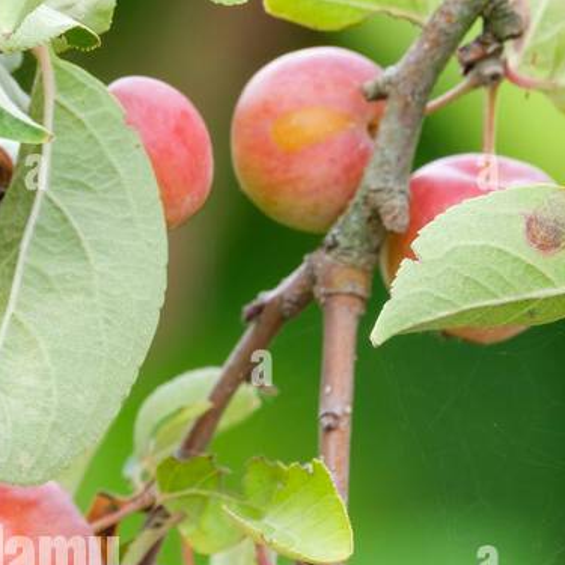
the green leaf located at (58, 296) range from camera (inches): 19
